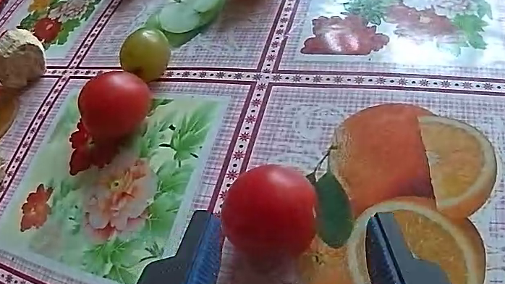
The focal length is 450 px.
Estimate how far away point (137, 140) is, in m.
0.197
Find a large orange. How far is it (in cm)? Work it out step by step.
Location: (377, 147)
Edges: (330, 168), (423, 146)
Size in the image = √((423 − 330)² + (168 − 146)²) = 96 px
True size ≈ 3.8 cm
Depth = focal length × true size ÷ size in the image = 450 × 3.8 ÷ 96 = 17.8 cm
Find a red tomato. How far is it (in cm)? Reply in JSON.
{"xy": [268, 206], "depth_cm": 13.4}
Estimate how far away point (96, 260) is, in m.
0.159
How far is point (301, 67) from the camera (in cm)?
20.8
